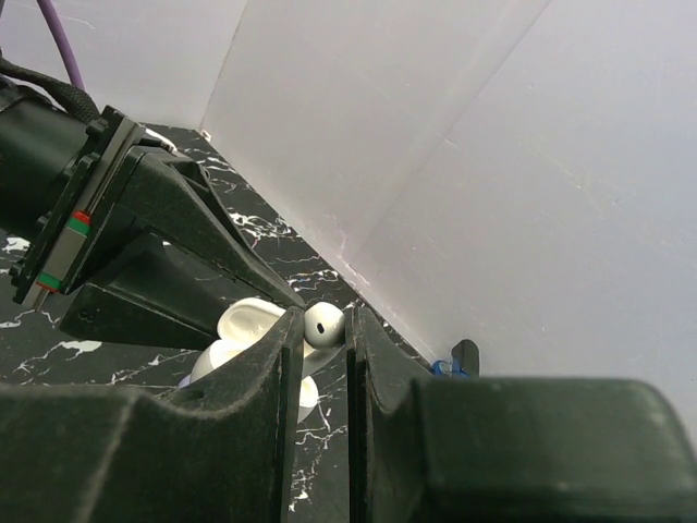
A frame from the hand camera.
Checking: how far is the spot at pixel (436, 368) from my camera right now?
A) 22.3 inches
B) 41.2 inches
A) 22.3 inches
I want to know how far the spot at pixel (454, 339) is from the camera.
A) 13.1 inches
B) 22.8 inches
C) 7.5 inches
B) 22.8 inches
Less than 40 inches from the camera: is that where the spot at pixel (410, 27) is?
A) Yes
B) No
A) Yes
